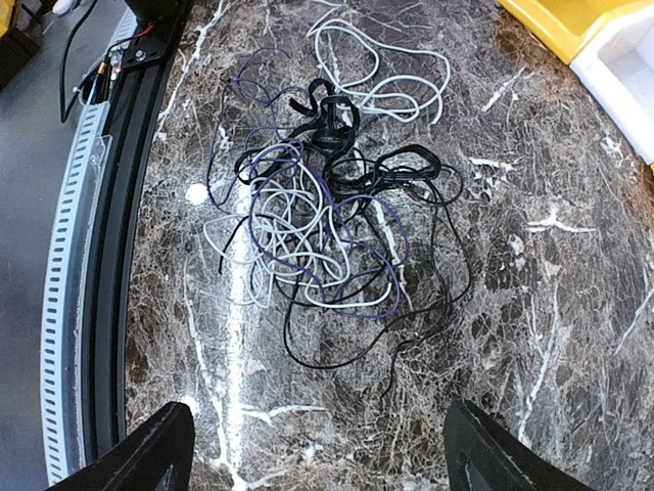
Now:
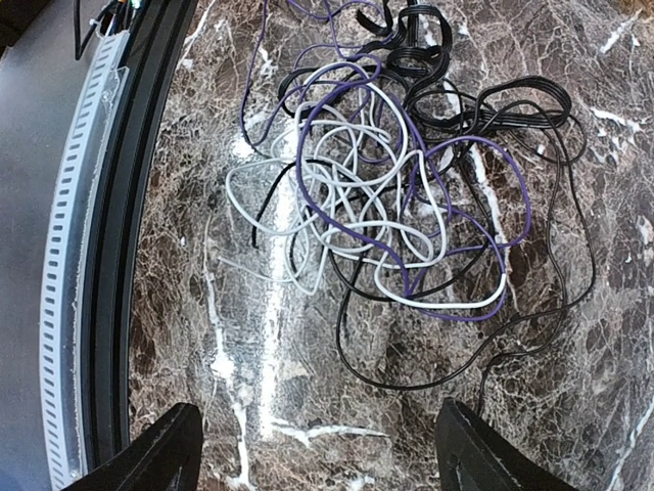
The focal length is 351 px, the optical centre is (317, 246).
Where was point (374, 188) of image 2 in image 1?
[303, 233]
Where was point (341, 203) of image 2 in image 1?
[280, 244]
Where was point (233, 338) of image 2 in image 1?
[209, 346]
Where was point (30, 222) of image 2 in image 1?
[27, 265]
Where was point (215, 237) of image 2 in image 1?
[191, 273]
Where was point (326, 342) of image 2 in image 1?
[277, 343]
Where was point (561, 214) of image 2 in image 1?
[443, 240]
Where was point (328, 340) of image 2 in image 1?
[278, 341]
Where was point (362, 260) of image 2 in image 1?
[298, 283]
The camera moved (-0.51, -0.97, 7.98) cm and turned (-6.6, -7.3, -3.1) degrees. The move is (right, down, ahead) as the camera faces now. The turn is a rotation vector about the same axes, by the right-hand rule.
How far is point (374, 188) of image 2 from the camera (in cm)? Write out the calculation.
Same point in image 1: (303, 233)
Lens distortion: small
With the camera's turn undone = (303, 233) rotated by (6.6, 7.3, 3.1) degrees = (350, 192)
Parallax in x = 350 - 374 = -24 px
Pixels from centre = 350 - 317 = 33 px
Depth = (focal length * move right - pixels from centre * move ahead) / parallax = (351 * (-0.51) - 33 * 7.98) / (-24) = (-179.01 - 263.34) / (-24) = -442.35 / (-24) = 18.4 cm
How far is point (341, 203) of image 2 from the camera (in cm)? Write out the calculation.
Same point in image 1: (280, 244)
Lens distortion: small
With the camera's turn undone = (280, 244) rotated by (6.6, 7.3, 3.1) degrees = (326, 203)
Parallax in x = 326 - 341 = -15 px
Pixels from centre = 326 - 317 = 9 px
Depth = (focal length * move right - pixels from centre * move ahead) / parallax = (351 * (-0.51) - 9 * 7.98) / (-15) = (-179.01 - 71.82) / (-15) = -250.83 / (-15) = 16.7 cm
